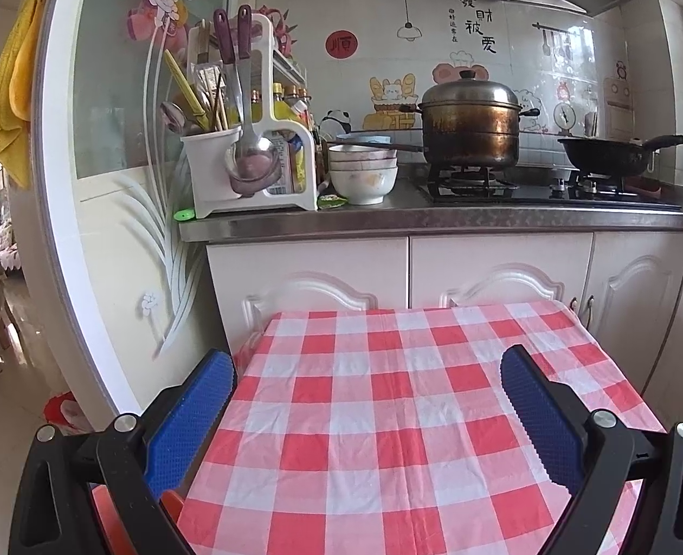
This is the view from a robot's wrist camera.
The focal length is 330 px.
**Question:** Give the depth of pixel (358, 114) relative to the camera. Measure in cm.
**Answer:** 99.0 centimetres.

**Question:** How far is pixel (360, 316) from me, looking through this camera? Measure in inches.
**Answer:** 25.1 inches.

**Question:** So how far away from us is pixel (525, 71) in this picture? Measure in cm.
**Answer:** 86.4 centimetres.

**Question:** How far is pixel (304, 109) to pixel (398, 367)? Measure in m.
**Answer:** 0.463 metres.

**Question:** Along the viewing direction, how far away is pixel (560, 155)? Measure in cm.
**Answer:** 96.3 centimetres.

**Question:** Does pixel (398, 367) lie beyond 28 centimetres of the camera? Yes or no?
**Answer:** Yes.

